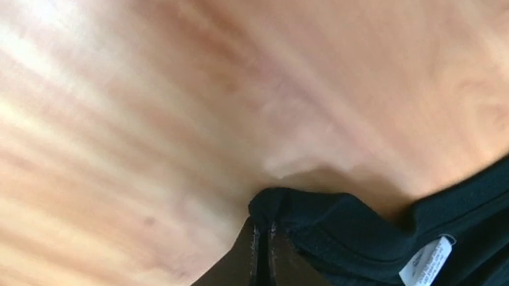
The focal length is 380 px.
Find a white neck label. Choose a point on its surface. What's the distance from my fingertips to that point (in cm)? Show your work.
Where the fingertips would meet: at (263, 227), depth ≈ 14.9 cm
White neck label: at (426, 267), depth ≈ 17.5 cm
Ahead = object depth - fingertip depth = 17.5 - 14.9 = 2.6 cm
Right of the fingertips ≈ 7.4 cm
Down from the fingertips ≈ 2.2 cm
Distance = √(ahead² + right² + down²) = √(2.6² + 7.4² + 2.2²) = 8.1 cm
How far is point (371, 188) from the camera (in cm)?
15.2
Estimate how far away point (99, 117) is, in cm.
11.2
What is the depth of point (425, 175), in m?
0.15
